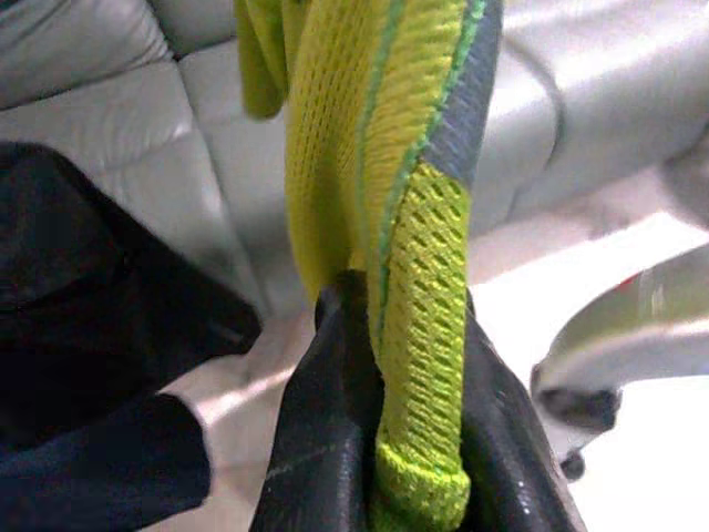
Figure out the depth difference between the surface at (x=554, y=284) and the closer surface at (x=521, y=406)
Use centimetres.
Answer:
about 85.1 cm
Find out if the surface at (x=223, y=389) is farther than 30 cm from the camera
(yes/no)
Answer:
yes
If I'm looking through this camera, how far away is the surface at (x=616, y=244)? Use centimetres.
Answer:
about 94.8 cm
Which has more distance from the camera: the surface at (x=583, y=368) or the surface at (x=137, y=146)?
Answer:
the surface at (x=137, y=146)
